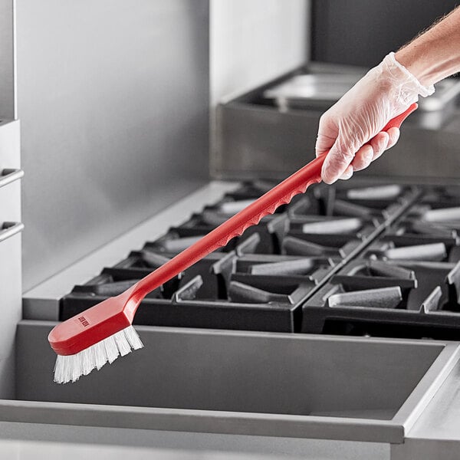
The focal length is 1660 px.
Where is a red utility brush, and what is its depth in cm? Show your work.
Position in the image: (119, 312)
Endpoints: (54, 367), (416, 106)
Span in the image = √((416 - 54)² + (367 - 106)²) = 446 px
Real span ≈ 46.8 cm
Depth = focal length · real span / span in the image = 1660 · 46.8 / 446 = 174.2 cm
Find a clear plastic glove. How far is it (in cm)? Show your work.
Position in the image: (366, 119)
Endpoints: (322, 177), (405, 68)
Span in the image = √((405 - 322)² + (177 - 68)²) = 137 px
Real span ≈ 15.0 cm
Depth = focal length · real span / span in the image = 1660 · 15.0 / 137 = 181.8 cm
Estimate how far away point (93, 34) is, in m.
2.255
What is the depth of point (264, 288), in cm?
207.6
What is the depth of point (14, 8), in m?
1.989
